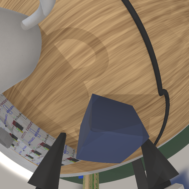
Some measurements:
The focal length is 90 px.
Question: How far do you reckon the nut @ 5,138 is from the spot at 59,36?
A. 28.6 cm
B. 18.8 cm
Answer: B

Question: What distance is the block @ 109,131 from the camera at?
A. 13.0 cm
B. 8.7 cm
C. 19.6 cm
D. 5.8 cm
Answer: D

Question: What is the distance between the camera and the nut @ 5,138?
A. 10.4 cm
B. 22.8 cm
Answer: A

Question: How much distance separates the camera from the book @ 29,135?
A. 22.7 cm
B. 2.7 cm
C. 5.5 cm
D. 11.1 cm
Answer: D

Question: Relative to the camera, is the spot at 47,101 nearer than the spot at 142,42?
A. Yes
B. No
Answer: B

